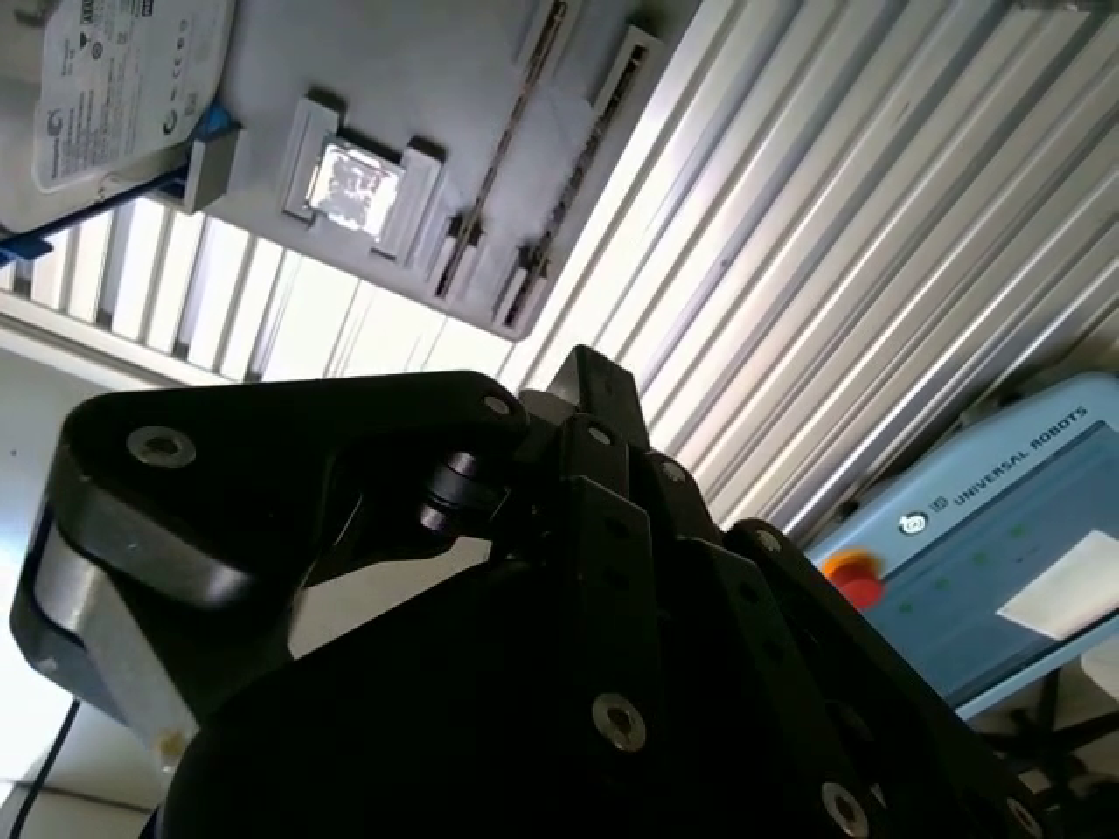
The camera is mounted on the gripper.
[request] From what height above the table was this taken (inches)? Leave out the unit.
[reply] 13.2
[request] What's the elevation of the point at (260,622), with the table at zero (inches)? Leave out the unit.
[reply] 11.3
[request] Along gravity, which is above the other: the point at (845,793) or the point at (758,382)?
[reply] point at (845,793)
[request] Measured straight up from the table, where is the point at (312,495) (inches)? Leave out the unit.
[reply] 10.8
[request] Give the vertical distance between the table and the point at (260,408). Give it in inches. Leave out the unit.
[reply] 10.3
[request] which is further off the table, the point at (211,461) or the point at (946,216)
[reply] point at (211,461)
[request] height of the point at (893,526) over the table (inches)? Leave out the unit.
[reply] 1.5
